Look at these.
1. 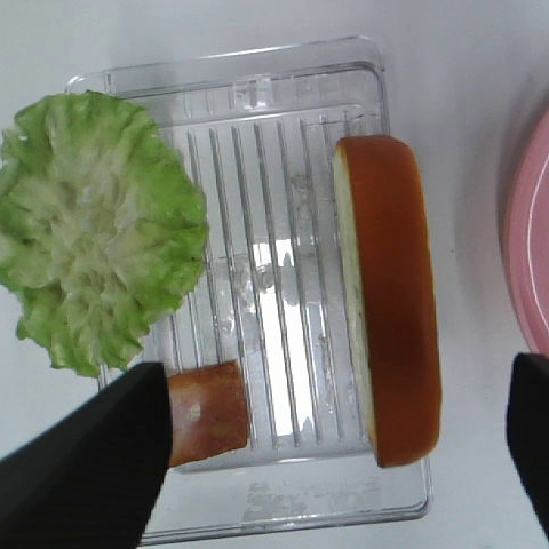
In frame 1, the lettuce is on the left.
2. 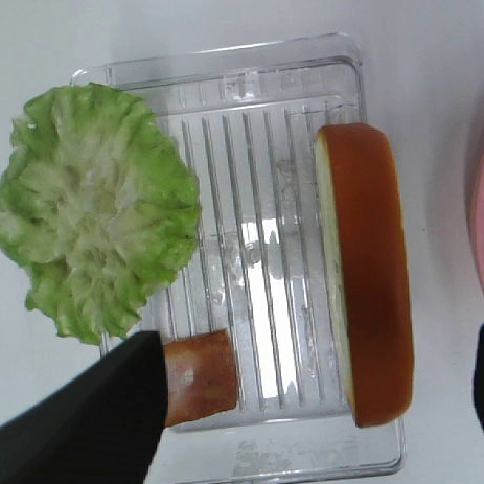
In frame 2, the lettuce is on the left.
